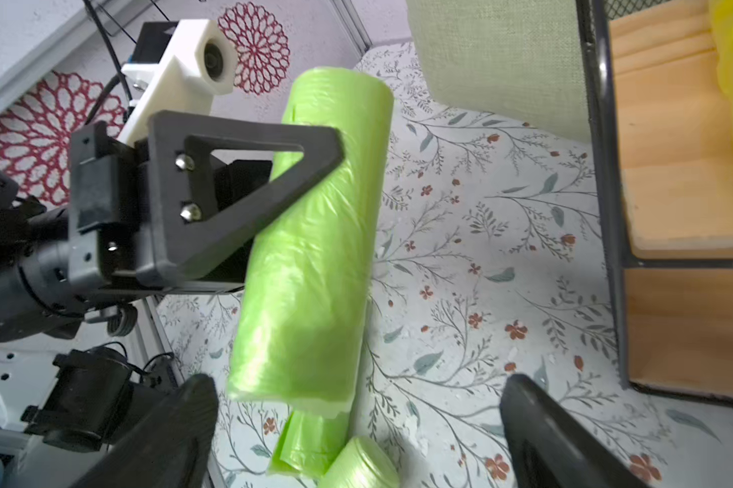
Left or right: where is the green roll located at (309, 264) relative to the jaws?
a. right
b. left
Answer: b.
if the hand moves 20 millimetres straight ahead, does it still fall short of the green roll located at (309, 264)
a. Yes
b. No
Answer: a.
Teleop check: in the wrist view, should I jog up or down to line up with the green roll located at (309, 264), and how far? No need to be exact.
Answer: up: 12 millimetres
